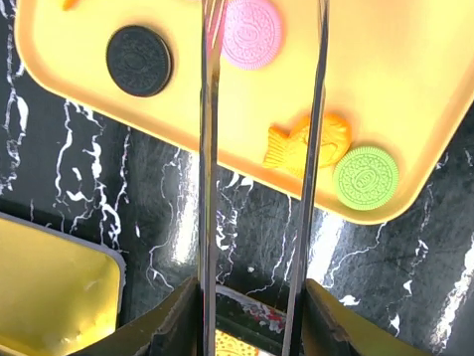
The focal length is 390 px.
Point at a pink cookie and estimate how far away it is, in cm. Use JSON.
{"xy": [251, 45], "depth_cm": 25.3}
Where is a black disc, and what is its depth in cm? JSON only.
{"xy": [138, 56], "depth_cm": 26.6}
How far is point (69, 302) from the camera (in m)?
0.378
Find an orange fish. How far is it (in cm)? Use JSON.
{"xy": [286, 152], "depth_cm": 26.6}
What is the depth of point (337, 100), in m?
0.258
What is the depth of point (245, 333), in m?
0.288
